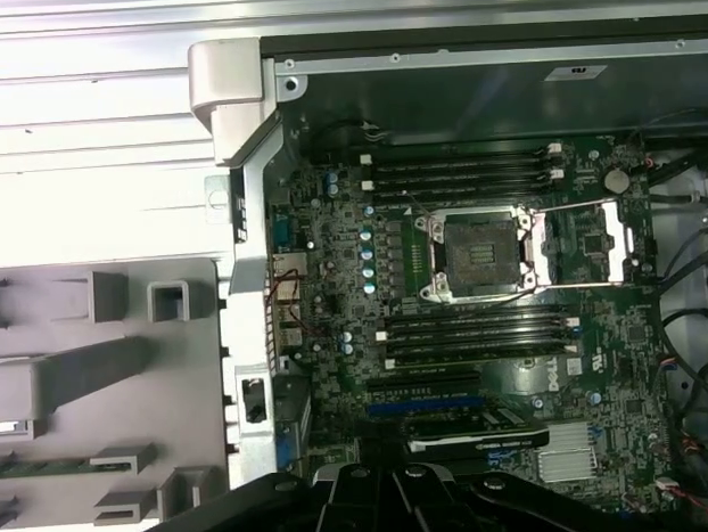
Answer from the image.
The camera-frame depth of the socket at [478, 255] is 35.9 centimetres.
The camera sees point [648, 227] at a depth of 36.5 centimetres.
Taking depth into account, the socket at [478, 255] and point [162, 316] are 24.9 centimetres apart.
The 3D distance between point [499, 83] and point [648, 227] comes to 20.4 centimetres.
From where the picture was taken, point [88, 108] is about 37.7 centimetres away.
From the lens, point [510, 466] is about 35.4 centimetres away.
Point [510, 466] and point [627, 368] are 12.3 centimetres apart.
